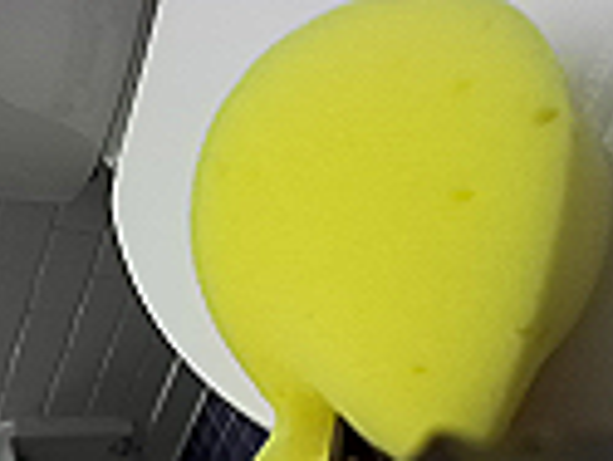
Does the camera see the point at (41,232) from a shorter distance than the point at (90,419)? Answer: yes
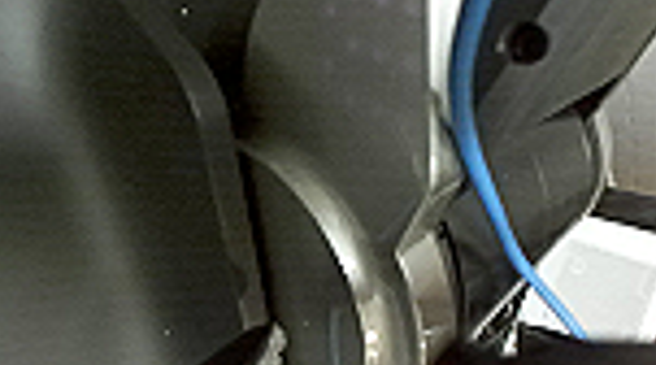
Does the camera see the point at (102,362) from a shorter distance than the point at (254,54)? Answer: no
